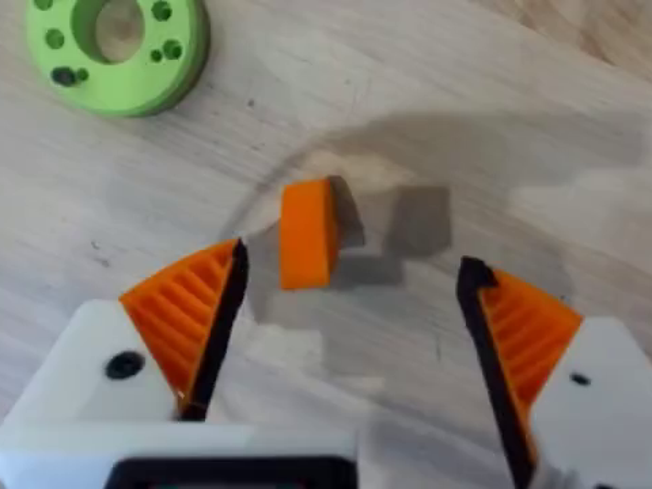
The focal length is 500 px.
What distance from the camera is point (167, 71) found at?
0.254 m

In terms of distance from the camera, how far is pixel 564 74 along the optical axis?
0.844 feet

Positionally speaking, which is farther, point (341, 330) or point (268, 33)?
point (341, 330)

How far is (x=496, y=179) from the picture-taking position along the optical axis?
10.57 inches

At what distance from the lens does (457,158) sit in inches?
10.57

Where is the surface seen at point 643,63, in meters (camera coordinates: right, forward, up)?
(0.167, 0.253, 0.096)

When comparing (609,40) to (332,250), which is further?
(609,40)

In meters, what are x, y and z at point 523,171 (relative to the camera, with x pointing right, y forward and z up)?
(0.108, 0.267, 0.040)

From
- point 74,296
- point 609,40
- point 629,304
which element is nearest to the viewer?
point 609,40

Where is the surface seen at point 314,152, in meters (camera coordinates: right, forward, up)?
(-0.006, 0.274, 0.051)

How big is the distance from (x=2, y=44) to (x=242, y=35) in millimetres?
133

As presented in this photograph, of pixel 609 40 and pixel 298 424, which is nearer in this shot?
pixel 609 40

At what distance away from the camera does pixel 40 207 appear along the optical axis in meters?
0.292

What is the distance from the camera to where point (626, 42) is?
0.252 metres

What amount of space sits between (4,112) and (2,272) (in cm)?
9.3

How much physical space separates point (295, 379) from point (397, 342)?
0.065 m

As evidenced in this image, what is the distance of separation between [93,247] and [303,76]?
15.6 centimetres

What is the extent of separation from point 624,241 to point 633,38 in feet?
0.353

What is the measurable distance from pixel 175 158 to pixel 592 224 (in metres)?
0.234

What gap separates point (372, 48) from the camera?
0.263 metres

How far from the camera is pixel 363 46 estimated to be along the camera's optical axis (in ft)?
0.864

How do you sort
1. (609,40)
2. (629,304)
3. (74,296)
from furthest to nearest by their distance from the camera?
(74,296) → (629,304) → (609,40)

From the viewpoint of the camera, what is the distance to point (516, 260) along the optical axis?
27.5cm
